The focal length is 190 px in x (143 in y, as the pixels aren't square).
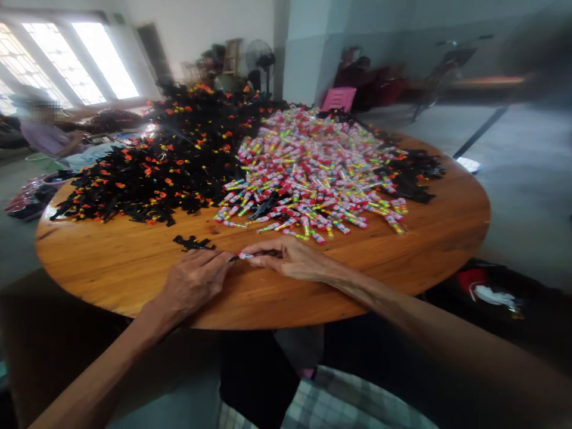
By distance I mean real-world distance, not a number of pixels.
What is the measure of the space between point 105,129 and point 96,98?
507.6cm

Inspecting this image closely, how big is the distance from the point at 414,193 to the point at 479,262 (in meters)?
0.737

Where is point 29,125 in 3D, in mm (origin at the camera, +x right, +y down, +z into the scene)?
(-1911, -890, 985)

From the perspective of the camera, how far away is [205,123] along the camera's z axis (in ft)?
1.331

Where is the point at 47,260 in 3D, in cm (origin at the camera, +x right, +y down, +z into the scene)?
(-50.0, 12.9, 28.7)

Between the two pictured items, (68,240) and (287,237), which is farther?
(68,240)

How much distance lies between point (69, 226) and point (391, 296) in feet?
2.184

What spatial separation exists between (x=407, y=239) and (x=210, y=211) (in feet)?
1.321

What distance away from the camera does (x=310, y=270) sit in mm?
249

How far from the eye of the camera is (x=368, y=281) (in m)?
0.256

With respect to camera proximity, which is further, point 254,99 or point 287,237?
point 254,99

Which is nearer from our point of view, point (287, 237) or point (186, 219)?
point (287, 237)

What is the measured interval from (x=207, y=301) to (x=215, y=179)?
0.333 m

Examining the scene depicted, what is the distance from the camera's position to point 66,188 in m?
0.463

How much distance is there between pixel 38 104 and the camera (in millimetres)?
1007

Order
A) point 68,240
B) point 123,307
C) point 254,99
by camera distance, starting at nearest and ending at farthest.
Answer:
point 123,307, point 68,240, point 254,99

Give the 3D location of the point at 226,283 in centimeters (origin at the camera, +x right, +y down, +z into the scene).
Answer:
(-10.1, 15.2, 29.3)

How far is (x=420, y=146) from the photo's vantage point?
73.3 centimetres

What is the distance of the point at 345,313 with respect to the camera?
0.279m

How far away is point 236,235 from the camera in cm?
37.2

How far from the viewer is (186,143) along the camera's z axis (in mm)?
376

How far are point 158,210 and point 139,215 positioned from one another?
0.049m

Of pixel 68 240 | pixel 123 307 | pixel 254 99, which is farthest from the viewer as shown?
pixel 254 99
